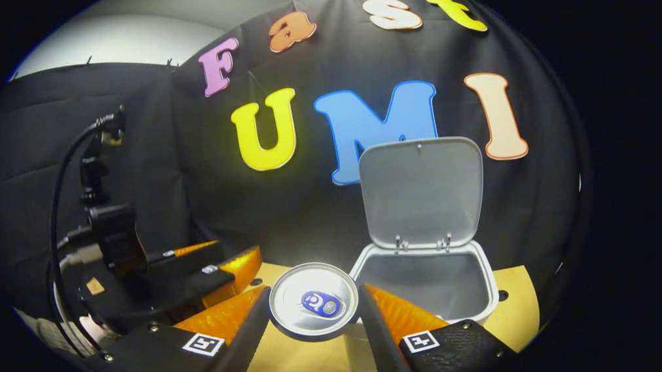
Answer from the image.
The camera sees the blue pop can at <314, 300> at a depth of 12.2cm.
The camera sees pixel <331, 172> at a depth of 58.9cm.
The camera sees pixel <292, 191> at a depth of 63.8cm.
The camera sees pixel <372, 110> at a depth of 51.8cm.
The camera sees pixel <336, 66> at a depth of 52.0cm.
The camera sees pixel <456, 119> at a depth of 45.6cm.
